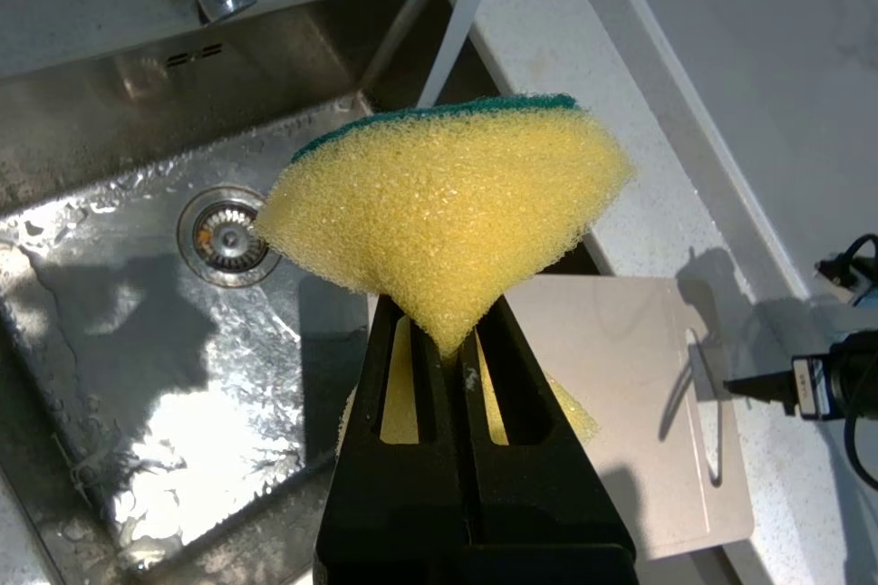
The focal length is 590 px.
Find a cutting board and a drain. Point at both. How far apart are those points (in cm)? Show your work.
Cutting board: at (616, 332), depth ≈ 50.8 cm
Drain: at (221, 246), depth ≈ 61.7 cm
Offset across the image ≈ 38.1 cm
Depth offset = 61.7 - 50.8 = 10.9 cm
Total distance = √(offset across the image² + depth offset²) = √(38.1² + 10.9²) = 39.6 cm
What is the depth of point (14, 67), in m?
0.395
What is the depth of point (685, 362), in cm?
52.5
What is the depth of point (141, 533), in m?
0.527
